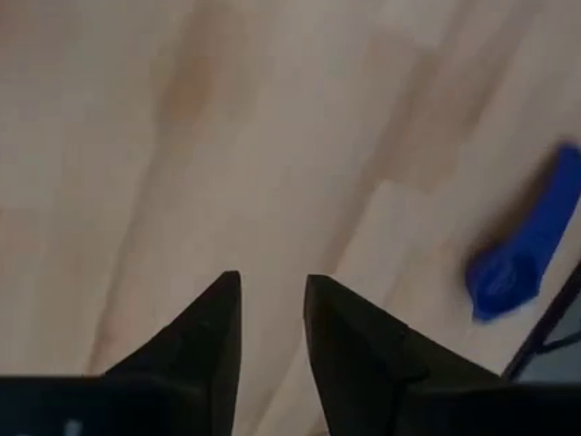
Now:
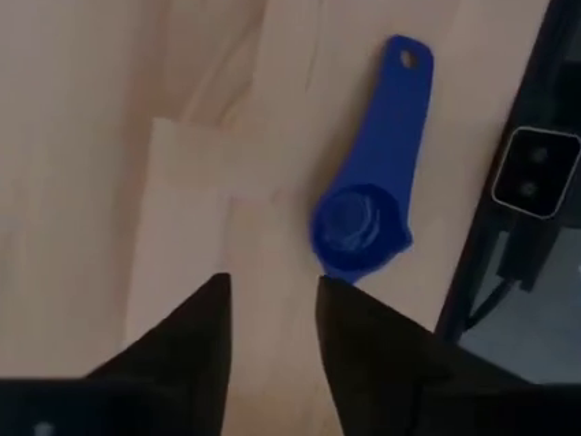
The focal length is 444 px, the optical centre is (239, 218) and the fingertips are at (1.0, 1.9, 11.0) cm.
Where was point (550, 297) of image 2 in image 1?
out of view
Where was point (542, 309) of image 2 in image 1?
out of view
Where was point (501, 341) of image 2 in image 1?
[569, 368]
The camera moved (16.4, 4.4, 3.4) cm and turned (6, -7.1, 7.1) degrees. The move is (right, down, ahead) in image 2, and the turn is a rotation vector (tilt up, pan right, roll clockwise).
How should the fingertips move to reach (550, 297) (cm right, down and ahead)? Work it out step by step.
In image 1: out of view, so can't triangulate
Estimated depth ≈ 27.1 cm
Right of the camera ≈ 19.2 cm
Down from the camera ≈ 4.9 cm
Offset = (right, down, depth) − fingertips = (19.2, 4.9, 27.1) − (1.0, 1.9, 11.0) = (18.2, 3.0, 16.1) cm
Between the fingers? no
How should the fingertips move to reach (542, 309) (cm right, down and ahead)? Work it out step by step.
In image 1: out of view, so can't triangulate
Estimated depth ≈ 27.2 cm
Right of the camera ≈ 18.8 cm
Down from the camera ≈ 5.6 cm
Offset = (right, down, depth) − fingertips = (18.8, 5.6, 27.2) − (1.0, 1.9, 11.0) = (17.8, 3.7, 16.2) cm
Between the fingers? no
